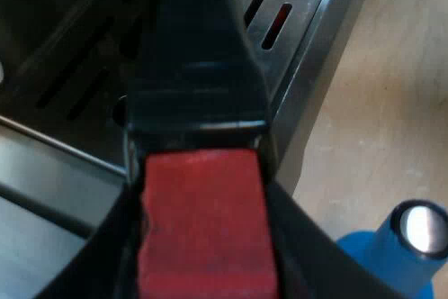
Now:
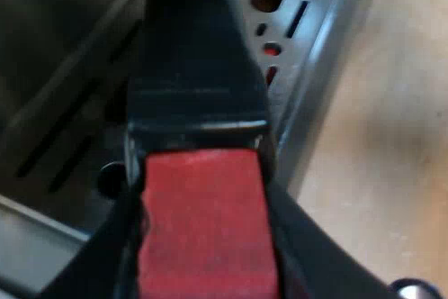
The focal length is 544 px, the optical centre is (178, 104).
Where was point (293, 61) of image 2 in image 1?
[307, 0]
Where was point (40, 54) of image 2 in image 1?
out of view
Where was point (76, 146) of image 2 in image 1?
[93, 80]
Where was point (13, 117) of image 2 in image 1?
[32, 53]
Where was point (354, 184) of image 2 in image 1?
[370, 122]
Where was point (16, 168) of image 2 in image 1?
[35, 100]
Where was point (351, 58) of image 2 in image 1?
[370, 1]
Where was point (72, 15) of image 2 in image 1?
out of view
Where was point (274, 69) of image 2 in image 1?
[288, 6]
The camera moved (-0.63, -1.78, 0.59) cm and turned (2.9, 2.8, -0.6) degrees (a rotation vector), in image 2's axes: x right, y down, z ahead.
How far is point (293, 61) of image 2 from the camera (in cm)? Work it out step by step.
In image 1: (307, 0)
Lens distortion: small
Without the rotation = (307, 0) rotated by (-2.9, -2.8, 0.6) degrees = (279, 30)
Shift in y = 30 − 61 = -31 px
Pixels from centre = 30 − 104 = -74 px
Depth = (focal length × move down − pixels from centre × move ahead) ÷ shift = (544 × (-1.78) − (-74) × 0.59) ÷ (-31) = (-968.32 − (-43.66)) ÷ (-31) = -924.66 ÷ (-31) = 29.8 cm
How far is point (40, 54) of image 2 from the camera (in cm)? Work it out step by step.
In image 1: out of view, so can't triangulate
Depth by eye ≈ 25.0 cm
